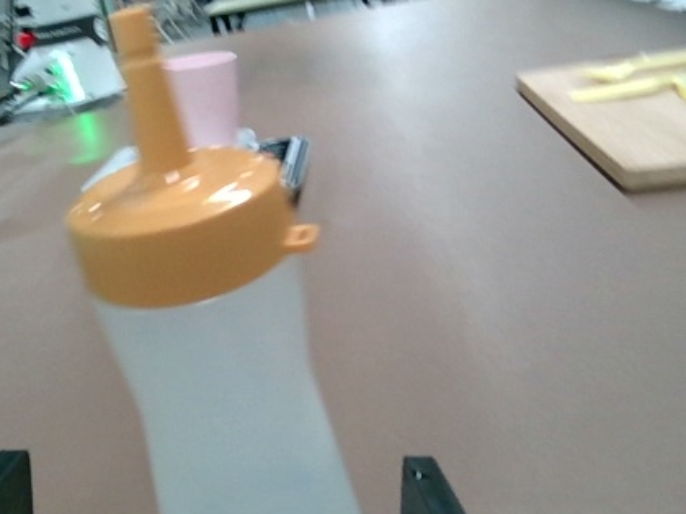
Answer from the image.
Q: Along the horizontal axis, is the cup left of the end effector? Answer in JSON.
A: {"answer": true}
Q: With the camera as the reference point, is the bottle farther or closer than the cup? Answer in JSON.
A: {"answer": "closer"}
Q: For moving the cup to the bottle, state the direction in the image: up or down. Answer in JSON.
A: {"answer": "down"}
